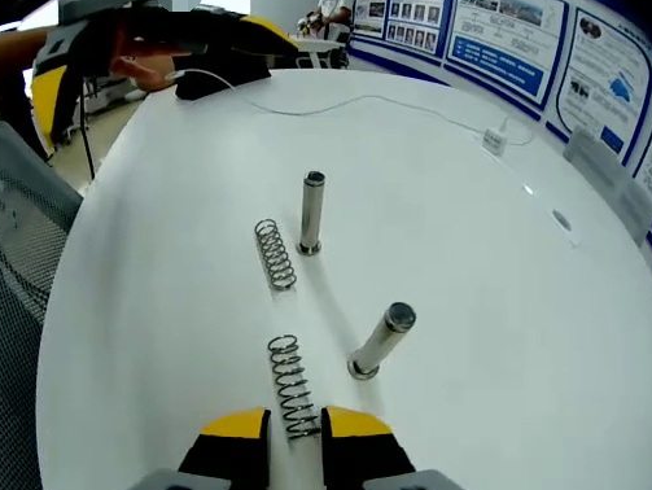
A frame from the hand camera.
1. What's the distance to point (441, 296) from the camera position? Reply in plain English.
The camera is 17.3cm from point (441, 296).
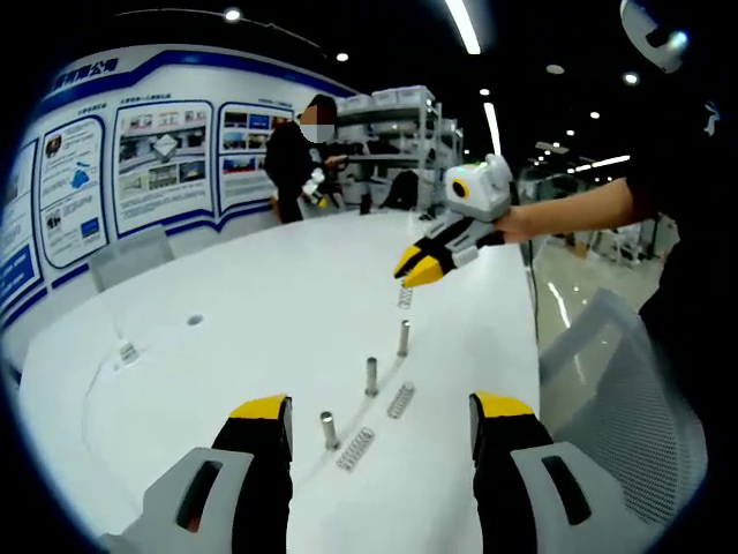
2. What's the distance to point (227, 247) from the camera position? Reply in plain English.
The camera is 87.5cm from point (227, 247).
